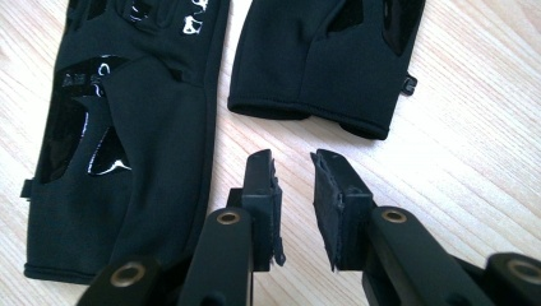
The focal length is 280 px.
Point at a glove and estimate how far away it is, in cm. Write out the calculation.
Location: (322, 58)
Opposite edges: (237, 52), (406, 70)
Span in the image = sqrt((406 - 237)^2 + (70 - 52)^2) = 170 px
Physical span: about 9.4 cm
Distance = focal length * physical span / span in the image = 280 * 9.4 / 170 = 15.5 cm
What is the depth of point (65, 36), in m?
0.166
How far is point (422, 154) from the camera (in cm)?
15.9
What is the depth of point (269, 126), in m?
0.163
